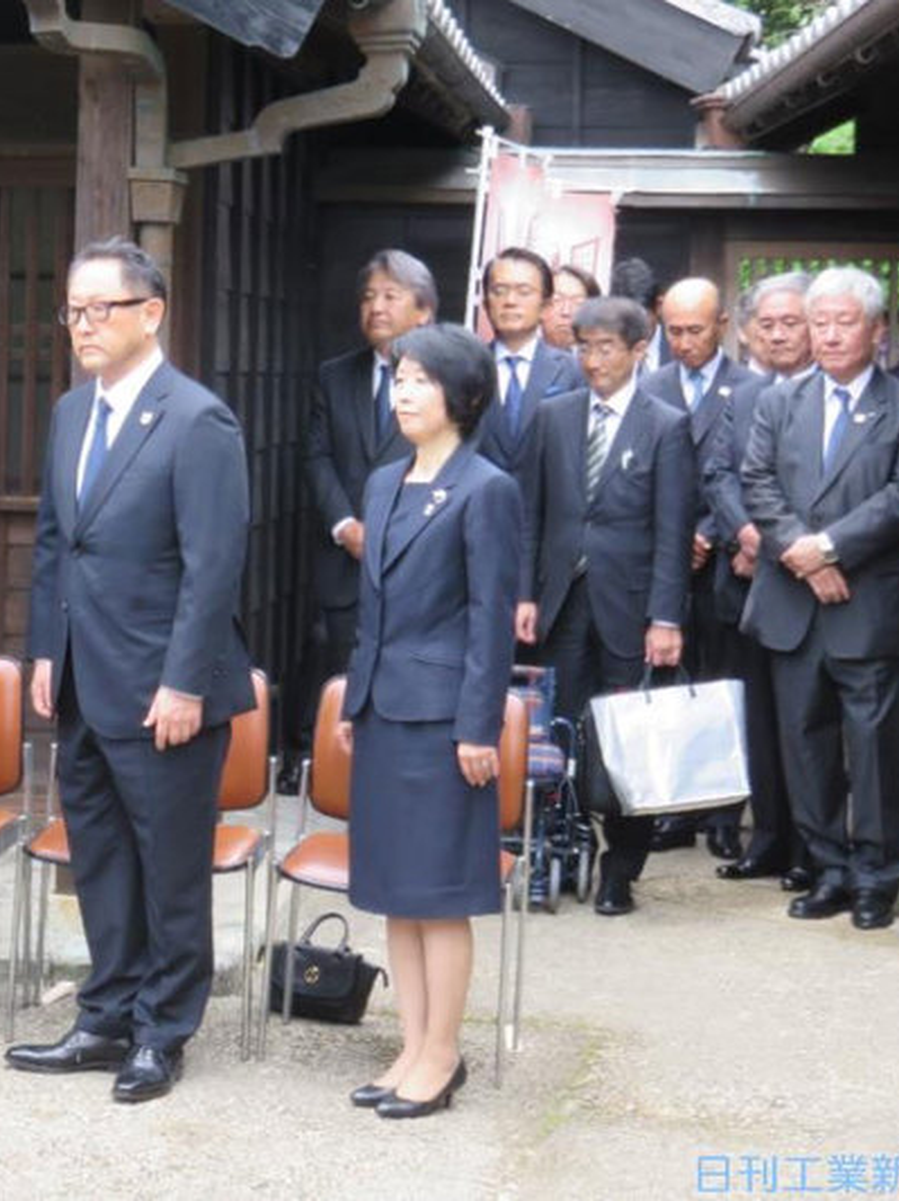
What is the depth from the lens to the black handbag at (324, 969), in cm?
671.9
